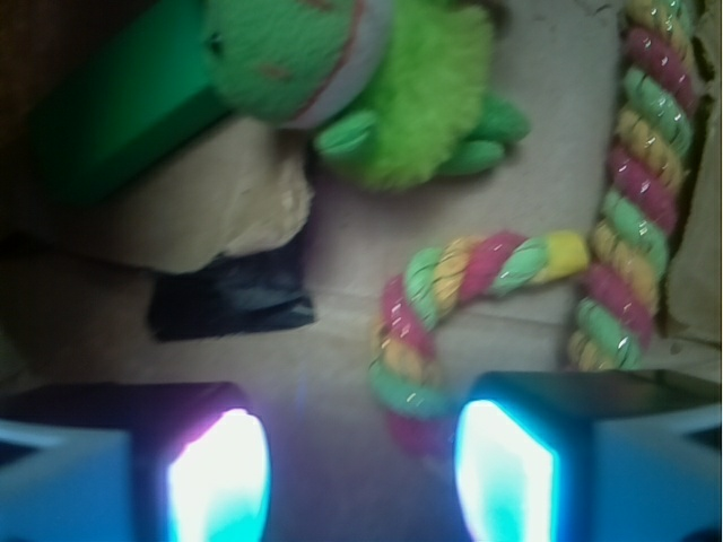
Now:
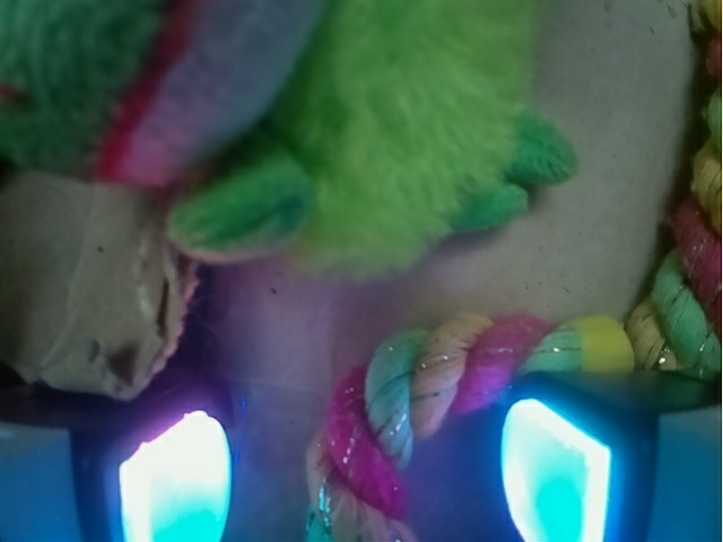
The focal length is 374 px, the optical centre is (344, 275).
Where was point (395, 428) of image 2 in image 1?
[425, 295]
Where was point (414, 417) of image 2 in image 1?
[436, 289]
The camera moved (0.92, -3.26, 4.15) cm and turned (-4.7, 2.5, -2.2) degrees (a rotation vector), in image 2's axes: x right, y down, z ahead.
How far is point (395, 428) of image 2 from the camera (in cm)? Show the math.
Match in image 1: (425, 295)
Lens distortion: small
With the camera's turn undone = (425, 295) rotated by (4.7, -2.5, 2.2) degrees = (408, 267)
Parallax in y = 267 − 428 = -161 px
Pixels from centre = 267 − 275 = -8 px
Depth = (focal length × move down − pixels from centre × move ahead) ÷ parallax = (374 × (-3.26) − (-8) × 4.15) ÷ (-161) = (-1219.24 − (-33.2)) ÷ (-161) = -1186.04 ÷ (-161) = 7.4 cm
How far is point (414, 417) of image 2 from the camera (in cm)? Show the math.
Match in image 1: (436, 289)
Lens distortion: small
With the camera's turn undone = (436, 289) rotated by (4.7, -2.5, 2.2) degrees = (419, 261)
Parallax in y = 261 − 417 = -156 px
Pixels from centre = 261 − 275 = -14 px
Depth = (focal length × move down − pixels from centre × move ahead) ÷ parallax = (374 × (-3.26) − (-14) × 4.15) ÷ (-156) = (-1219.24 − (-58.1)) ÷ (-156) = -1161.14 ÷ (-156) = 7.4 cm
